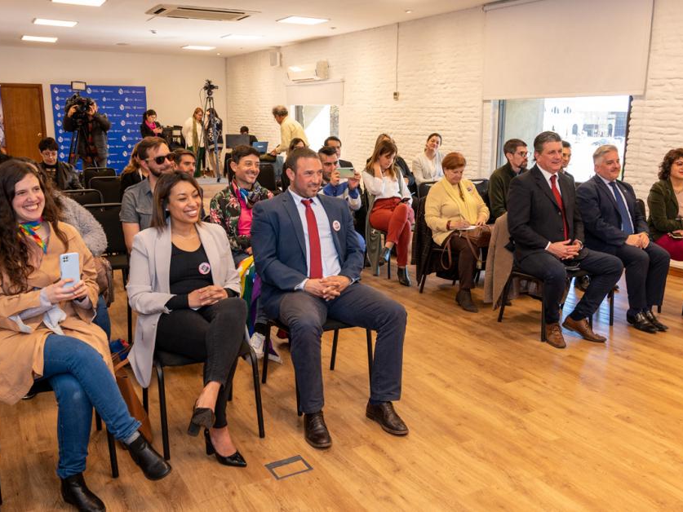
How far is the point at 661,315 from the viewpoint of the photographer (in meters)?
4.98

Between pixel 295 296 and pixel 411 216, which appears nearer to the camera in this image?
pixel 295 296

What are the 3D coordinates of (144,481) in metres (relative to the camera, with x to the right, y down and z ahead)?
(-0.82, 0.94, 2.68)

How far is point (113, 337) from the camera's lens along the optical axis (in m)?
4.49

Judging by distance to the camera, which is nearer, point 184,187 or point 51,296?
point 51,296

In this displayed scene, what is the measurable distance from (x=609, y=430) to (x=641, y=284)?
1.78 m

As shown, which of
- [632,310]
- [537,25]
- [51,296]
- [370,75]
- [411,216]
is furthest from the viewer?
[370,75]

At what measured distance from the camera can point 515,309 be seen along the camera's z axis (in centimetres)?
517

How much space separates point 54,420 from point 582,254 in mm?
3471

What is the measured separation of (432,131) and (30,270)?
24.9ft

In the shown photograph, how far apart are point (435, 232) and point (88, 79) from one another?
42.0 feet

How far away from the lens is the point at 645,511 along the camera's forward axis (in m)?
2.49

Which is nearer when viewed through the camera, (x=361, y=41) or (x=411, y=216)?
(x=411, y=216)

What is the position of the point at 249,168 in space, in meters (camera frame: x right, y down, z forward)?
(-0.57, -0.55, 3.99)

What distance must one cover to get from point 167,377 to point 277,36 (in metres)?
9.43

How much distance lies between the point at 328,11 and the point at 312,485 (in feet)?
24.9

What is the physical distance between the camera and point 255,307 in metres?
3.65

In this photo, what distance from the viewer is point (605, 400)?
3.49 metres

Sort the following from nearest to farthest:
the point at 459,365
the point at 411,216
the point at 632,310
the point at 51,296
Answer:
1. the point at 51,296
2. the point at 459,365
3. the point at 632,310
4. the point at 411,216

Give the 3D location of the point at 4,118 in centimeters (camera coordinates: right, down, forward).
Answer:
(-767, -313, 1463)

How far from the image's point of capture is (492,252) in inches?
187

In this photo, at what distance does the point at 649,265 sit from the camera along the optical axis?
473cm

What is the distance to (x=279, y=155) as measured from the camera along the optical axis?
10846 mm
